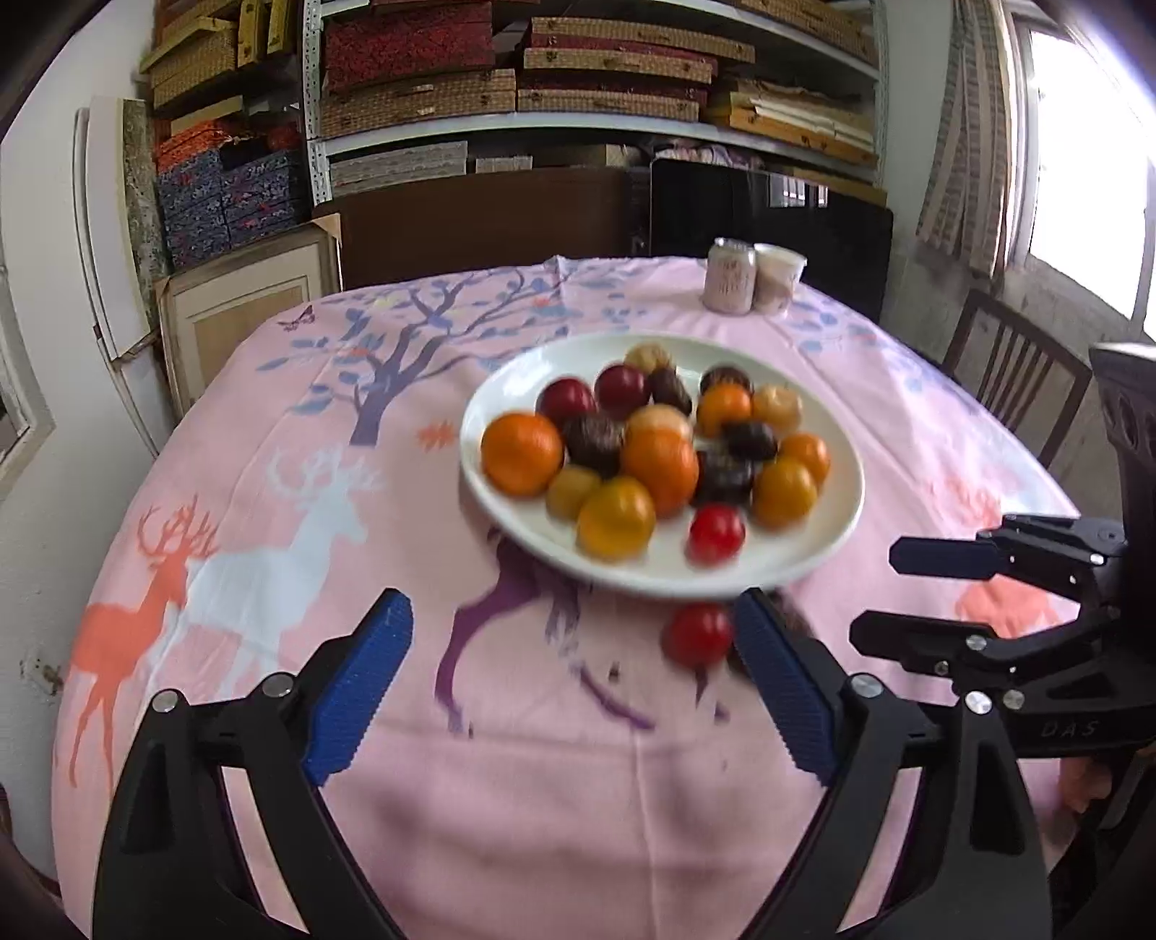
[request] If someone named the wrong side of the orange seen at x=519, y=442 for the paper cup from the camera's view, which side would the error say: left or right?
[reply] Left
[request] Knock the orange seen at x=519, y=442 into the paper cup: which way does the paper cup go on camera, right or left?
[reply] Right
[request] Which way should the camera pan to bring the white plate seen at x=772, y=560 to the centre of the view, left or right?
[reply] Right
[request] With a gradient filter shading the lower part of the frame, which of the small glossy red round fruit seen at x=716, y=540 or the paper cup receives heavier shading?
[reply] The small glossy red round fruit
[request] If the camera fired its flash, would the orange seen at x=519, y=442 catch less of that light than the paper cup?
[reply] No
